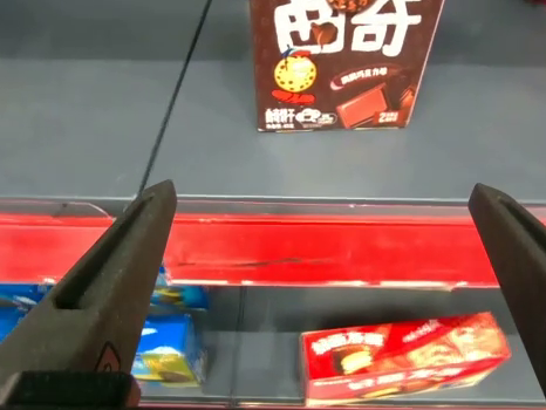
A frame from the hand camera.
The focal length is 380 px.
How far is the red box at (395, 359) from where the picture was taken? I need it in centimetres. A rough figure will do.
~45 cm
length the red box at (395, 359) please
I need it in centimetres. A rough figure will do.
~25 cm
